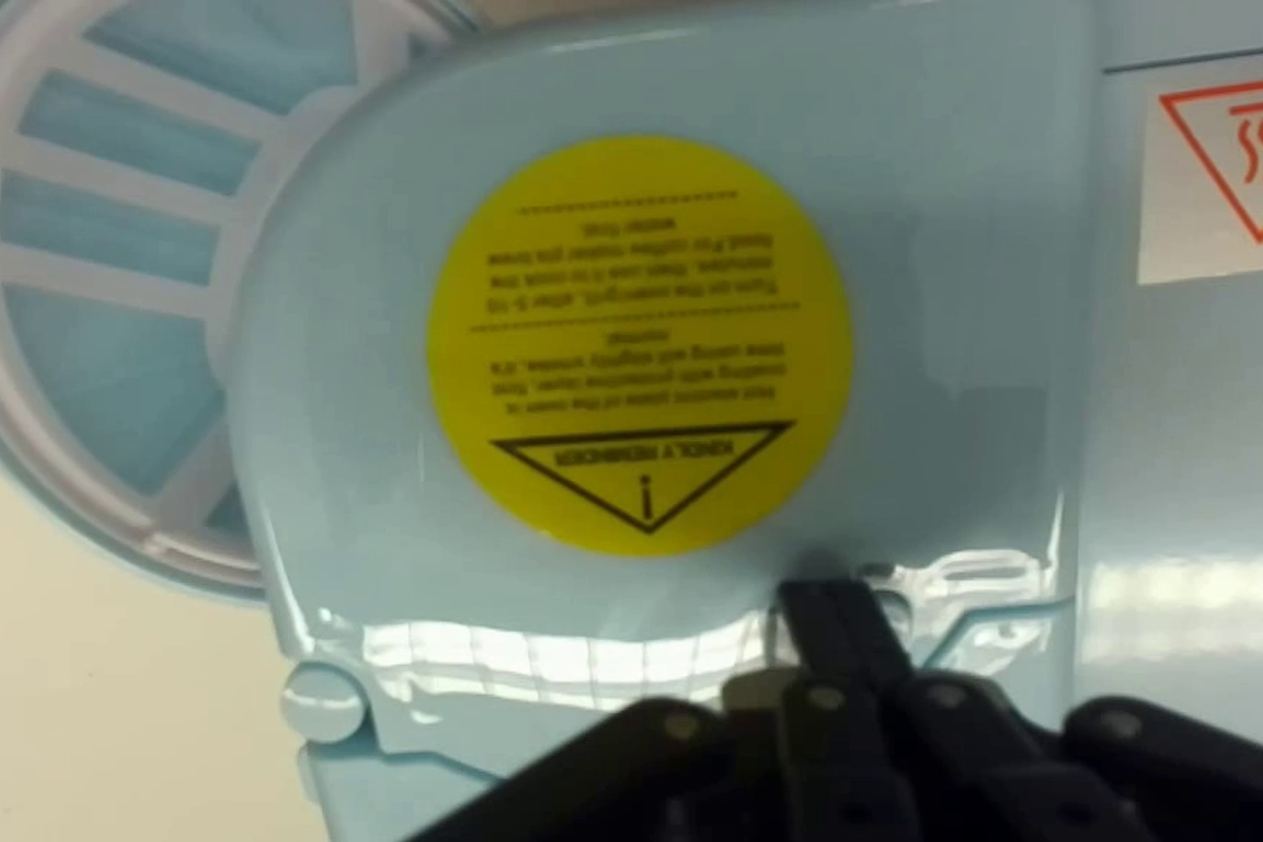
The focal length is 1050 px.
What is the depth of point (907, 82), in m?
0.150
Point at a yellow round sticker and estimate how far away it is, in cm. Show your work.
Position in the image: (642, 344)
Edges: (427, 347), (852, 347)
Span in pixels = 852 - 427 = 425 px
Real span ~ 6.8 cm
Depth = focal length * real span / span in pixels = 1050 * 6.8 / 425 = 16.8 cm
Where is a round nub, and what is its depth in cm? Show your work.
Position in the image: (322, 702)
Edges: (291, 673), (353, 735)
Span in pixels = sqrt((353 - 291)**2 + (735 - 673)**2) = 88 px
Real span ~ 1.6 cm
Depth = focal length * real span / span in pixels = 1050 * 1.6 / 88 = 19.1 cm
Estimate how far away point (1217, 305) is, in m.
0.163
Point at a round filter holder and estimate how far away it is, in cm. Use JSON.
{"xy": [106, 215], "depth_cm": 18.9}
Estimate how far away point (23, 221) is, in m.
0.182
